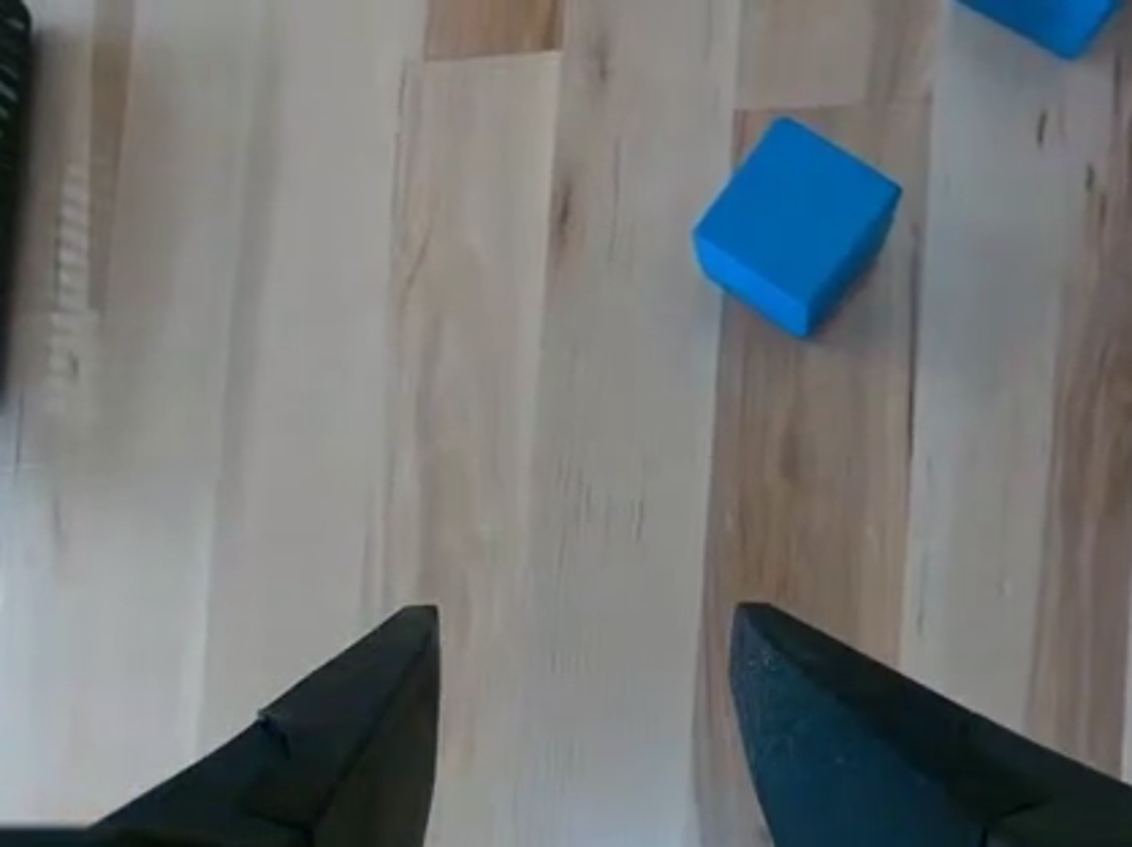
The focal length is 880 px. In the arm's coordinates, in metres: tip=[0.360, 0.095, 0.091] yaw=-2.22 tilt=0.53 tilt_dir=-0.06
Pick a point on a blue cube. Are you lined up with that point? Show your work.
Blue cube: at (796, 223)
Spot straight below the gripper: (696, 613)
Gap right in the image ≈ 0.025 m
Gap up in the image ≈ 0.079 m
Image right, in the arm's axes = (cos(yaw), sin(yaw)) = (cos(-2.22), sin(-2.22)) = (-0.605, -0.797)
Image up, in the arm's axes = (-sin(yaw), cos(yaw)) = (0.797, -0.605)
Move = gap right × image right + gap up × image up = 0.025 × (-0.605, -0.797) + 0.079 × (0.797, -0.605) = (0.048, -0.068) m
Target = tip + move = (0.360, 0.095) + (0.048, -0.068) = (0.408, 0.027) m
Distance to move = √(0.048² + (-0.068)²) = 0.083 m
Lined up (within 0.02 m)? 0.083 ≥ 0.02, so no
